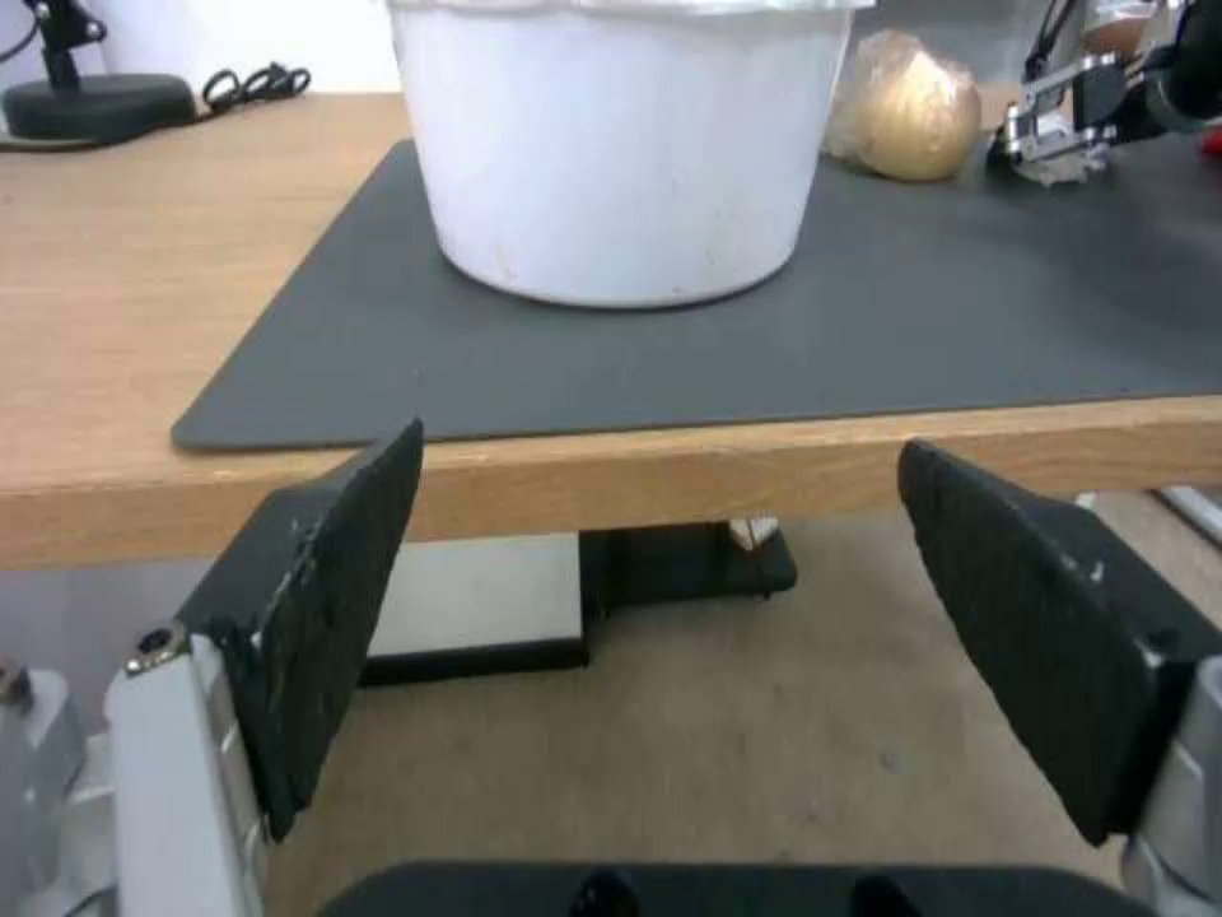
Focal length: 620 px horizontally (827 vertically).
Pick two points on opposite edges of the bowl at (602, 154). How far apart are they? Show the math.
Physical span ≈ 17.7 cm
Edge pixels: (418, 154), (817, 154)
Span in pixels = 817 - 418 = 399 px
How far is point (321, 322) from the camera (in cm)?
26.5
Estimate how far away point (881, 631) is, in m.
1.21
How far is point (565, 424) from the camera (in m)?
0.21
